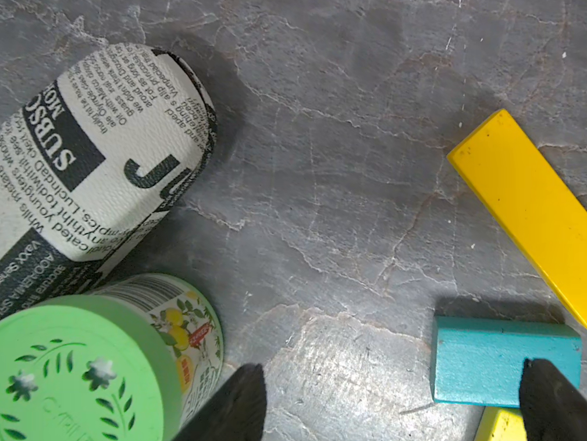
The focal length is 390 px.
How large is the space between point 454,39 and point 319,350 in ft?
0.476

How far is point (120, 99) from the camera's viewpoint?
157 mm

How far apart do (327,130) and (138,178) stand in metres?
0.074

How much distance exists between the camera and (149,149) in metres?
0.155

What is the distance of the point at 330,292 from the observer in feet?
0.596

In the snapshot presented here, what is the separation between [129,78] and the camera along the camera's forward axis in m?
0.159

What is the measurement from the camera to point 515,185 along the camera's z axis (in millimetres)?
146

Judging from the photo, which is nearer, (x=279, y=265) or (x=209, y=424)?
(x=209, y=424)

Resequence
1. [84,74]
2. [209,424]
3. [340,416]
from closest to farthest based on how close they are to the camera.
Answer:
[209,424], [84,74], [340,416]

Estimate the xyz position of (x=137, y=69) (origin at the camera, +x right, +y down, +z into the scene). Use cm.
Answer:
(-5.6, -5.4, 16.0)

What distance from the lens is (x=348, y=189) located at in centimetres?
17.6

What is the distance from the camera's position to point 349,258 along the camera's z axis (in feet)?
0.585

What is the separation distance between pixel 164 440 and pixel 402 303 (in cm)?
9.6

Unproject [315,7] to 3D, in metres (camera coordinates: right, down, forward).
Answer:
(0.010, -0.091, 0.171)

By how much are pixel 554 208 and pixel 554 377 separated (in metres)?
0.091

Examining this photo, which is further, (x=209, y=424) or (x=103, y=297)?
(x=103, y=297)

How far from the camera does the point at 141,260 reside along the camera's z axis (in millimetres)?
200

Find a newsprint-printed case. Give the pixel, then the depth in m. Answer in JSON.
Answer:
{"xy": [17, 208], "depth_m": 0.164}
